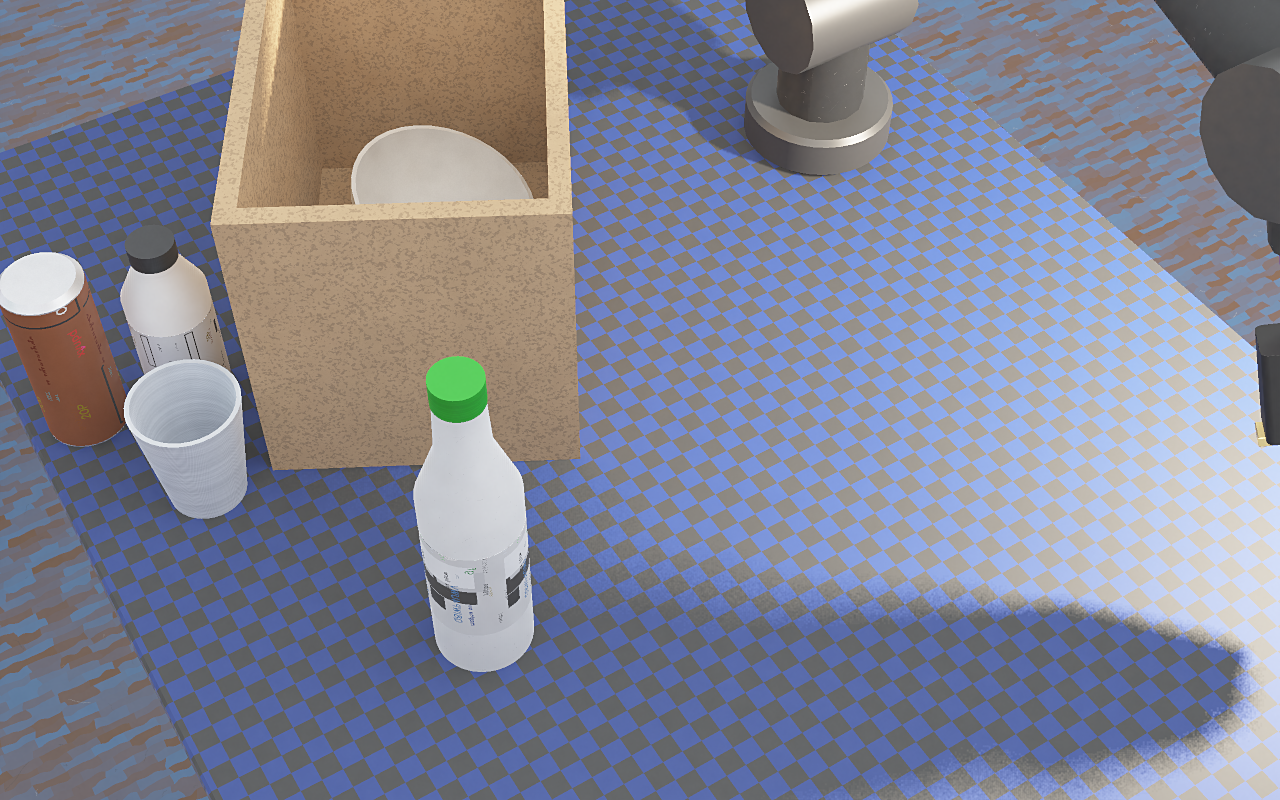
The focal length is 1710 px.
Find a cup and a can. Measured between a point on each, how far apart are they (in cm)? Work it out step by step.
Cup: pixel (188, 416), depth ≈ 108.6 cm
Can: pixel (63, 348), depth ≈ 104.9 cm
Gap in the image plane ≈ 7.9 cm
Depth gap = 108.6 − 104.9 = 3.7 cm
Straight-line distance = √(gap in the image plane² + depth gap²) = √(7.9² + 3.7²) = 8.7 cm
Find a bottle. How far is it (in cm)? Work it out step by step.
Location: (168, 303)
Opposite edges: (146, 225), (182, 359)
Size in pixels = √((182 − 146)² + (359 − 225)²) = 139 px
True size ≈ 9.0 cm
Depth = focal length × true size ÷ size in pixels = 1710 × 9.0 ÷ 139 = 110.7 cm
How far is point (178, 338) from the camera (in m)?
1.08
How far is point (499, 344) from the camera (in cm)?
103.1
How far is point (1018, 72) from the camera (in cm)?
266.2
